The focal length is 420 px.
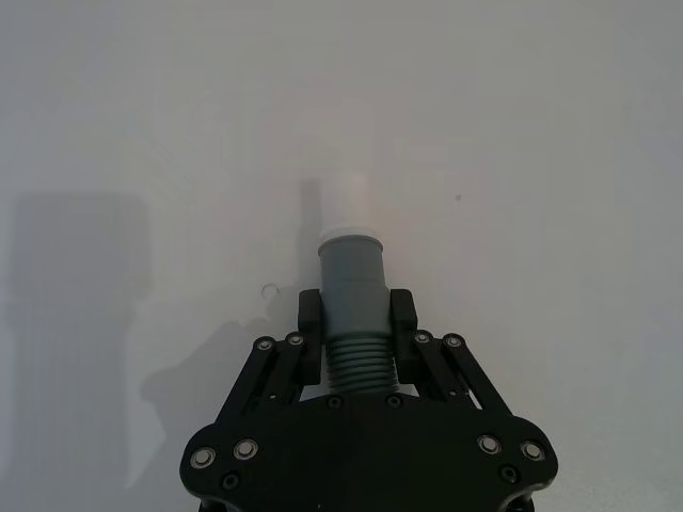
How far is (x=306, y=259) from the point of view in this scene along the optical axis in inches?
7.16

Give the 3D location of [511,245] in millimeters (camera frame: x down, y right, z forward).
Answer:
(-5, 75, 183)

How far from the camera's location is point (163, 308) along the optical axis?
0.559 feet

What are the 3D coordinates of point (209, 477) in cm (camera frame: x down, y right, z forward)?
(5.3, -3.1, 10.0)

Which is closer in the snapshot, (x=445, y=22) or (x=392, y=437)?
(x=392, y=437)

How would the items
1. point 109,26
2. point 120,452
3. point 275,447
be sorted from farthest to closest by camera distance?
point 109,26, point 120,452, point 275,447

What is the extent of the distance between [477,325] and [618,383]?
0.207 feet

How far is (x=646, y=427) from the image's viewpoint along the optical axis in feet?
0.551

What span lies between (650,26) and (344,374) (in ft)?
0.836

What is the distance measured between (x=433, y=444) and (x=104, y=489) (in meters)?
0.123

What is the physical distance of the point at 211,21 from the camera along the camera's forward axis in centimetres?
21.0

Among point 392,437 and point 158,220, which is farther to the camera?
point 158,220

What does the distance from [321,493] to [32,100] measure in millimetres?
211

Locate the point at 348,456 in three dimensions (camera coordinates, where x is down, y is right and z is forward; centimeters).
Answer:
(5.0, 0.2, 10.5)

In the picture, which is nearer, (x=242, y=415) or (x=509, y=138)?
(x=242, y=415)

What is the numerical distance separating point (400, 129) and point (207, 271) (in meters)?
0.108

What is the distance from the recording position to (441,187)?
0.618ft

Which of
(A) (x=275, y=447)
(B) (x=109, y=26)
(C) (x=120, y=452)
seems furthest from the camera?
(B) (x=109, y=26)

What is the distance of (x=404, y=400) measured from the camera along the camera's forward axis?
12.1cm

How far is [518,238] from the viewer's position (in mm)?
184

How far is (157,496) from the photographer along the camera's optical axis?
151 mm

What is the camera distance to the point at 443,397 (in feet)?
0.428

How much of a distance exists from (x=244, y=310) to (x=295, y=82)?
113 mm
